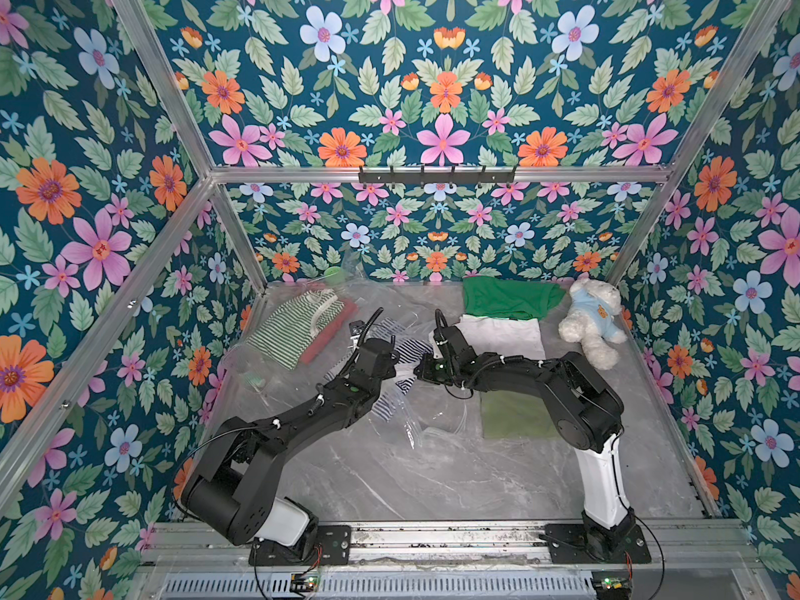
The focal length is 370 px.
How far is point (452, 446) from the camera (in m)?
0.887
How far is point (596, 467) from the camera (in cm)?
57.7
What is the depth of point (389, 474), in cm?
84.6
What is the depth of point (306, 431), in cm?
52.6
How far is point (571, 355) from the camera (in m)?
0.605
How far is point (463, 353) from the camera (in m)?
0.804
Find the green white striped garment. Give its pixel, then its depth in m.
(284, 335), 1.039 m
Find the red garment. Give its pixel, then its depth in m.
(333, 324), 1.062 m
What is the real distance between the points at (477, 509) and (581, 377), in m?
0.416
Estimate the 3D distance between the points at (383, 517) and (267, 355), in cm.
54.0
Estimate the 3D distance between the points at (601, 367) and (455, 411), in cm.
40.9
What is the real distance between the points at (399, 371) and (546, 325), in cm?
47.7
